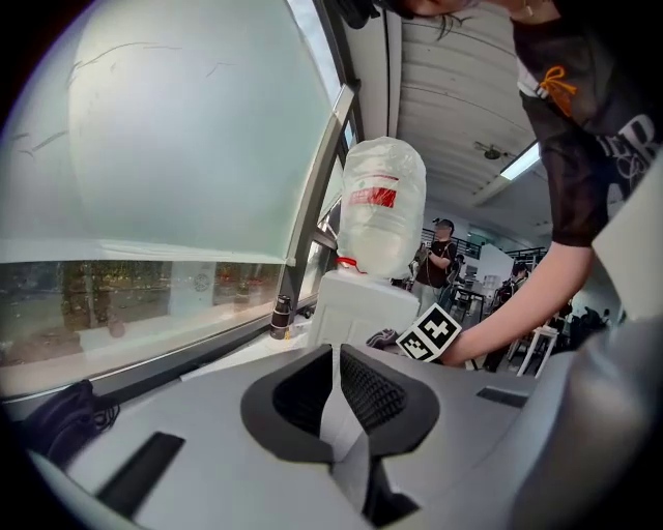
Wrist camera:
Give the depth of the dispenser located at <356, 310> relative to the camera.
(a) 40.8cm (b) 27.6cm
(a)
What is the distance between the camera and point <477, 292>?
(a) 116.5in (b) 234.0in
(a)
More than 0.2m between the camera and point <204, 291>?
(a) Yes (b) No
(a)
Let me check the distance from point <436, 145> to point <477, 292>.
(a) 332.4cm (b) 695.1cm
(a)
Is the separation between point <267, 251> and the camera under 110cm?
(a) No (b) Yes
(b)
